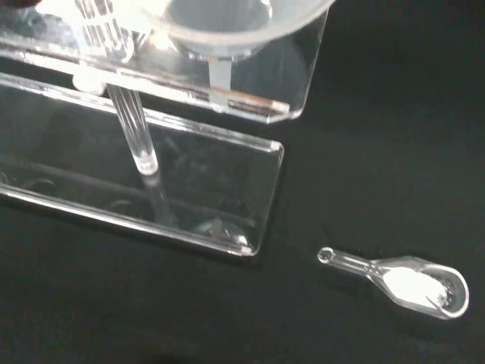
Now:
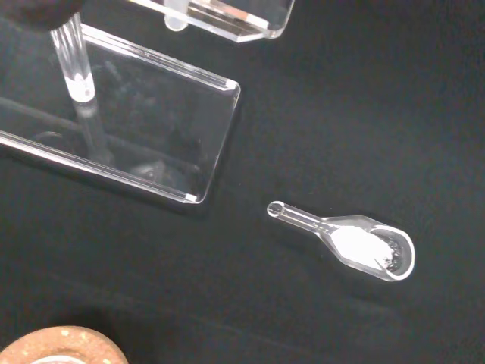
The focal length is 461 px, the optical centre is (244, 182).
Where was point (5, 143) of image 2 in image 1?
[85, 215]
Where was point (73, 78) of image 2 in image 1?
[139, 155]
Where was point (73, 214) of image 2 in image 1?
[145, 272]
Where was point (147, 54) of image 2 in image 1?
[200, 128]
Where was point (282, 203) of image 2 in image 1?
[331, 249]
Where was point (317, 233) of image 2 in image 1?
[369, 276]
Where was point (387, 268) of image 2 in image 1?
[442, 307]
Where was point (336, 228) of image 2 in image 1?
[387, 270]
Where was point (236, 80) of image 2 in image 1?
[280, 141]
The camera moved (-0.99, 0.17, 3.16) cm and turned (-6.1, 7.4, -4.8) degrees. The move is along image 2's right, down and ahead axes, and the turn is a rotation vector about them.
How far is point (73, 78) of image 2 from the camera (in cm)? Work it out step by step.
Same point in image 1: (139, 155)
Lens distortion: small
With the camera's turn undone = (139, 155) rotated by (6.1, -7.4, 4.8) degrees = (77, 91)
Shift in y = 91 - 78 = 13 px
Pixels from centre = 91 - 182 = -91 px
Depth = (focal length × move down - pixels from centre × move ahead) / shift = (461 × 0.17 - (-91) × 3.16) / 13 = (78.37 - (-287.56)) / 13 = 365.93 / 13 = 28.1 cm
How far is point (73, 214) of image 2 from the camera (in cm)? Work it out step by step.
Same point in image 1: (145, 272)
Lens distortion: small
With the camera's turn undone = (145, 272) rotated by (6.1, -7.4, 4.8) degrees = (77, 213)
Shift in x = 77 - 73 = 4 px, too small to triangulate
Depth ≈ 29.6 cm
